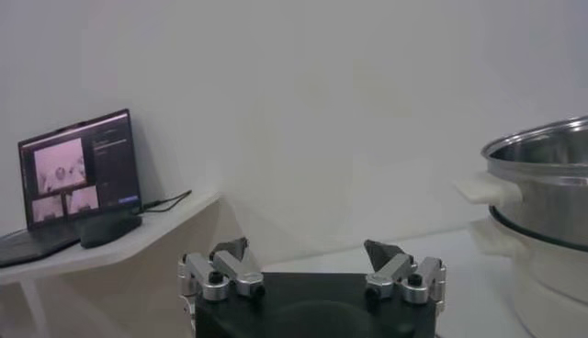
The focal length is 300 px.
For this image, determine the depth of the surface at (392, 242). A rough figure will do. 69 centimeters
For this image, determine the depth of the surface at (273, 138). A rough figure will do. 72 centimeters
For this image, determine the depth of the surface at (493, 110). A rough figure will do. 62 centimeters
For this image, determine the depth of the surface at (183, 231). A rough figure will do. 81 centimeters
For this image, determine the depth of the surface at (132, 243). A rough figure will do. 46 centimeters
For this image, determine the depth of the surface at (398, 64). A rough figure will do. 64 centimeters
